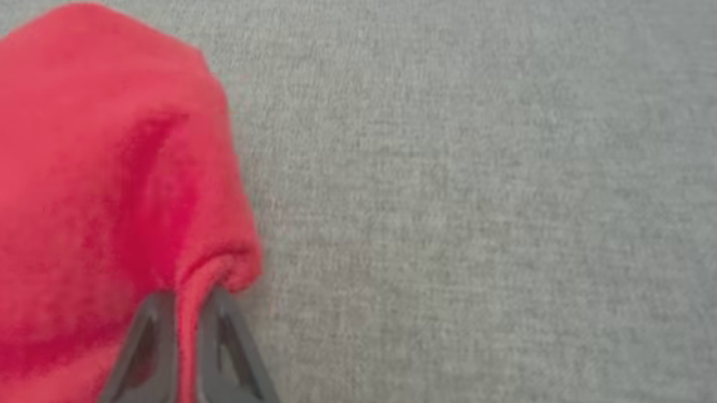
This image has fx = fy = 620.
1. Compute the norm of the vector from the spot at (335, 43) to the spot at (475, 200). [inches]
I'd say 3 in.
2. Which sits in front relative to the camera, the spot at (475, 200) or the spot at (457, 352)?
The spot at (457, 352), I think.
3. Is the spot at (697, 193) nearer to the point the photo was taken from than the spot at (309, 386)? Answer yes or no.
no
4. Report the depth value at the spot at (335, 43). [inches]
Approximately 8 in.
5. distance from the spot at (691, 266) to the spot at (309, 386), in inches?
Roughly 3 in in a straight line.
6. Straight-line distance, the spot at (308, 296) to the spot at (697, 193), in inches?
I'd say 3 in.
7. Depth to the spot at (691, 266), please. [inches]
It's about 6 in away.
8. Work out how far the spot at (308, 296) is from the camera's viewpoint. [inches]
Somewhere near 5 in.
